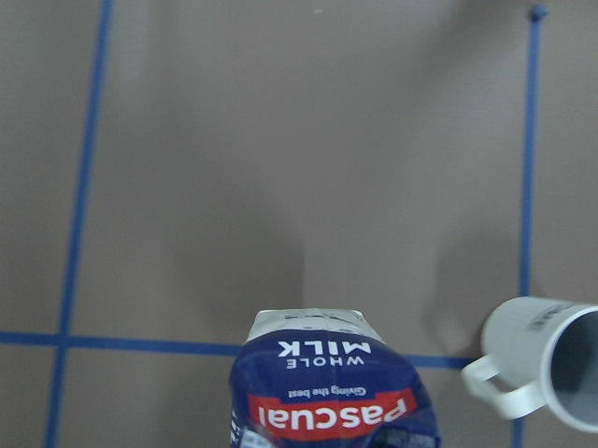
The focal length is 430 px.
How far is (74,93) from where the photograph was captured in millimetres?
390

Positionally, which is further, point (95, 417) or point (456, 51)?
point (456, 51)

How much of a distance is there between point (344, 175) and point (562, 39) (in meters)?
0.256

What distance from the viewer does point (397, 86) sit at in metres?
0.410

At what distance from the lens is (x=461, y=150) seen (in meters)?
0.411

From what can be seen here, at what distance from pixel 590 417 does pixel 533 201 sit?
0.191 metres

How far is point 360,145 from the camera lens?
405mm

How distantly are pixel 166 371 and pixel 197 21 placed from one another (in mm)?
317

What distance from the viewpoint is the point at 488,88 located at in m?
0.416

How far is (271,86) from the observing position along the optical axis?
0.402 m

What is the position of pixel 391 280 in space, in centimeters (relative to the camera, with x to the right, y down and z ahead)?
(8.4, 5.0, 39.9)

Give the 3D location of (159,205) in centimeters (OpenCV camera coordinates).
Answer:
(-12.5, -1.9, 38.9)

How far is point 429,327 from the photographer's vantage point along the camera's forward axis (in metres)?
0.399

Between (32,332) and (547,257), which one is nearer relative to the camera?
(32,332)

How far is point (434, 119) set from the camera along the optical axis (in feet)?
1.348

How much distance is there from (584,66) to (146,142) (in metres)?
0.427

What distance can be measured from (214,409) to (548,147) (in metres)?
0.395

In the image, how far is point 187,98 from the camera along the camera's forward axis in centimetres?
39.6

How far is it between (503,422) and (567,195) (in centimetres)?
22.2

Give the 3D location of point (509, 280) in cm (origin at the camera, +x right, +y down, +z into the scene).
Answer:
(19.7, 5.0, 40.7)

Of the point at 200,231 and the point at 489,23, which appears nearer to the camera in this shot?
the point at 200,231
